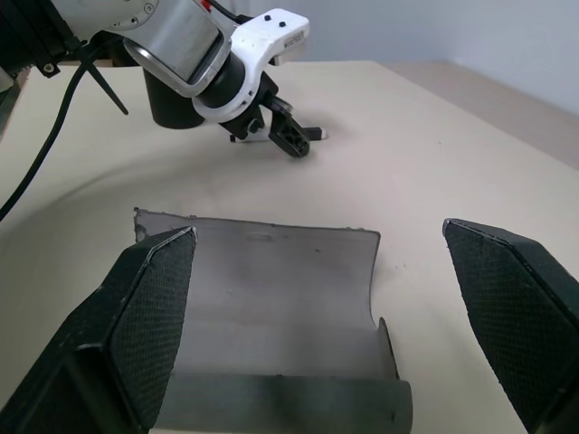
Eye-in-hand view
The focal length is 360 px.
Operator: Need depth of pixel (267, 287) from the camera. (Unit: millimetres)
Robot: 225 millimetres
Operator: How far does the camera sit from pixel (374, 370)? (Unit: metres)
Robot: 0.183 metres
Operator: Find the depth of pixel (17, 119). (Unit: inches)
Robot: 15.3 inches
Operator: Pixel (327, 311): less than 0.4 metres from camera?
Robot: yep
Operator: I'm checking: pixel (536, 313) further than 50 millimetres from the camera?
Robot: yep
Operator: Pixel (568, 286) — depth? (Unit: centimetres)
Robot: 6.3 centimetres
